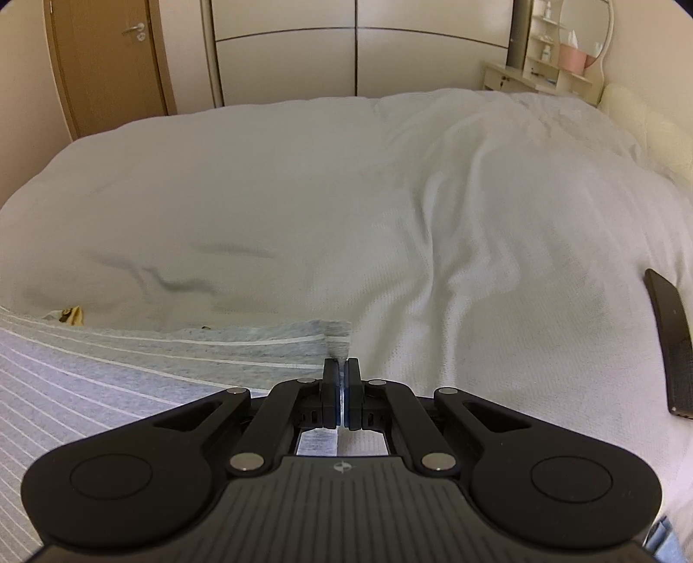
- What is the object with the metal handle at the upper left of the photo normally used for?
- It is a door, which is normally used to open or close off the entrance to a room.
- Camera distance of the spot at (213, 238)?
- 38.6cm.
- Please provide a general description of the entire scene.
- The photo shows a bedroom in which a bed with a wrinkled, pale cover fills most of the view, with a striped grey cloth and a dark handheld device lying on it. A wooden door, light-coloured cabinet panels and a small vanity with a mirror stand in the background. A black two-jawed gripper extends into the foreground.
